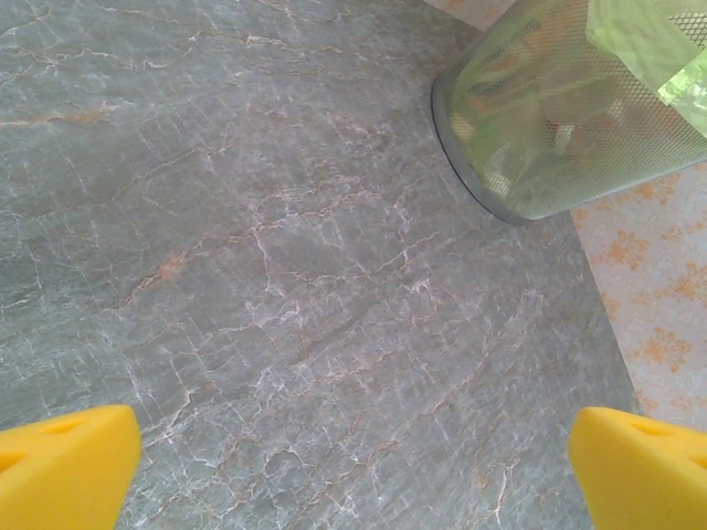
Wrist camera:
the bin located at (572, 104) lateral position vs fingertips (cm; use signs: + is right): 18.9
Up/down (gripper camera) from the tool axis to the bin located at (572, 104): up
end effector approach offset of the bin located at (572, 104) (cm): 33.2
